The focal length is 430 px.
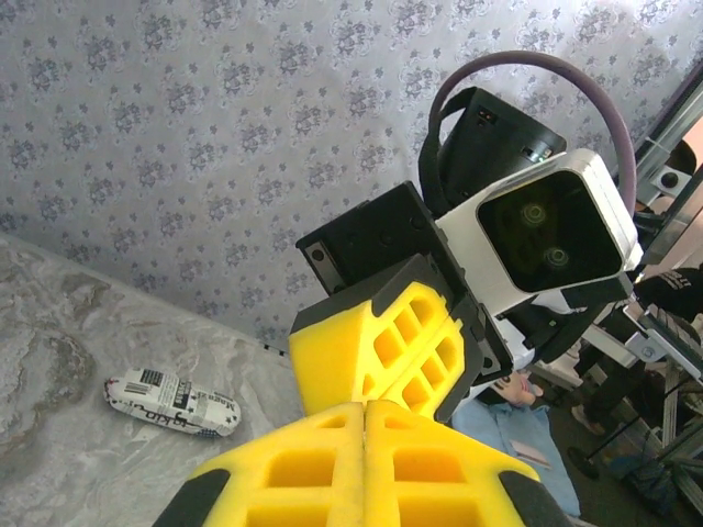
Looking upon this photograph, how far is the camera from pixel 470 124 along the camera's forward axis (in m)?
0.227

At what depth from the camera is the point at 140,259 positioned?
0.733m

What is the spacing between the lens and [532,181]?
0.151 metres

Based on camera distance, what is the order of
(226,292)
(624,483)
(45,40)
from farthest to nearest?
(624,483) > (226,292) > (45,40)

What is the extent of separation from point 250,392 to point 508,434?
565 millimetres

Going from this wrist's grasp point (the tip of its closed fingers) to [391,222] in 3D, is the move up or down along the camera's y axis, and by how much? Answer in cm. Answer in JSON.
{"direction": "up", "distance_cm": 5.2}

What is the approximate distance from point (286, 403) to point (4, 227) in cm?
53.9

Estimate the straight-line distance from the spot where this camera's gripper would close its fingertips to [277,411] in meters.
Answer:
0.585

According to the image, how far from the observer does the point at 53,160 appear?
650 mm

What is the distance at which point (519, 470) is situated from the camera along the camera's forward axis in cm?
6.2

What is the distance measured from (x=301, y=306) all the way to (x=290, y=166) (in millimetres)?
260

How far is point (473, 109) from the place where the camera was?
8.88 inches

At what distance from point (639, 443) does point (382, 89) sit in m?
3.293

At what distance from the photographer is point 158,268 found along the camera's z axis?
743 mm

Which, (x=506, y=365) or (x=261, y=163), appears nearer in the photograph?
(x=506, y=365)

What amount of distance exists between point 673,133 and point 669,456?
286.3 centimetres

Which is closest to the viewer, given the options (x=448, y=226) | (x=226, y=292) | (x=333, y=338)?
(x=333, y=338)

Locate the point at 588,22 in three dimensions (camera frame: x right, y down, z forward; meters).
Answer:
(0.336, -0.351, 0.618)

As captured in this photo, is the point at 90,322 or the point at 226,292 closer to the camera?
the point at 90,322

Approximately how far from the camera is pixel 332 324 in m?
0.136

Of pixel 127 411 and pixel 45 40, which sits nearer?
pixel 127 411

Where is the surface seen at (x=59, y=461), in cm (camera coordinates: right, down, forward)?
(-29.7, 19.7, 42.5)

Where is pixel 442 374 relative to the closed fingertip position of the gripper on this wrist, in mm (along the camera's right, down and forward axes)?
(28, 3, 55)

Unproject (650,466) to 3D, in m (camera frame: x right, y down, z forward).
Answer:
(1.868, 1.283, 2.707)

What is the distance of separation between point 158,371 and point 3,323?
186mm

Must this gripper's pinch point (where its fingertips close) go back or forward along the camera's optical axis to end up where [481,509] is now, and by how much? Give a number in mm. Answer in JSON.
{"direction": "back", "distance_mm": 37}

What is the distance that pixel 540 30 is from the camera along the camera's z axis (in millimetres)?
618
